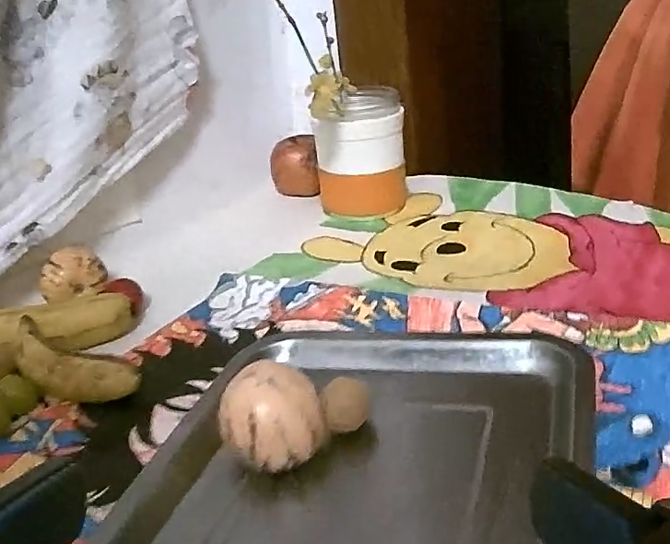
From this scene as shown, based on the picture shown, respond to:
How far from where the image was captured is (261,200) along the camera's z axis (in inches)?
26.53

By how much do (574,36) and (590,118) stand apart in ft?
0.321

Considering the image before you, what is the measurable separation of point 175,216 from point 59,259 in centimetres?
16.6

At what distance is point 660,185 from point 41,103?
2.127 feet

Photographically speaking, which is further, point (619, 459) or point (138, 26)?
point (138, 26)

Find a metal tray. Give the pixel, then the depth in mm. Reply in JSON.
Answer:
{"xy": [445, 472], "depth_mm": 301}

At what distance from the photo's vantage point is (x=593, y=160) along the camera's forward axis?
77.4 cm

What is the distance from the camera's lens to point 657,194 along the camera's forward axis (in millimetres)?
738

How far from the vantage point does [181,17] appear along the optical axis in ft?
1.788

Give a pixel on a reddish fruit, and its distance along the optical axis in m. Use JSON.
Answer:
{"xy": [294, 163], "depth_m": 0.653}

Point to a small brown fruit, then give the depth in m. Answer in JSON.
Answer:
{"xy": [346, 401], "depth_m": 0.330}

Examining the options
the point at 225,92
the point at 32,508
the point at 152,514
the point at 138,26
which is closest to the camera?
the point at 32,508

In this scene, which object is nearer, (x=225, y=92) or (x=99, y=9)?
(x=99, y=9)

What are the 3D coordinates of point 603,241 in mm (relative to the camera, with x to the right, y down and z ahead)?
(209, -25, 510)

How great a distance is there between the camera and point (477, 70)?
75.2 centimetres

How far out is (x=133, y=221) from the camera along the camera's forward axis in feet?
1.918

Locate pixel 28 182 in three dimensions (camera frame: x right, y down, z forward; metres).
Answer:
(-0.226, -0.068, 0.472)

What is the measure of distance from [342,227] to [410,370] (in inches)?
9.47

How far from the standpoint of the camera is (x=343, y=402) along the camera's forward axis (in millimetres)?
329

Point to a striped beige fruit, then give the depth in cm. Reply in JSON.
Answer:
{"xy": [272, 414], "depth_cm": 30.2}

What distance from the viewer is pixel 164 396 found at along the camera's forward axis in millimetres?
384
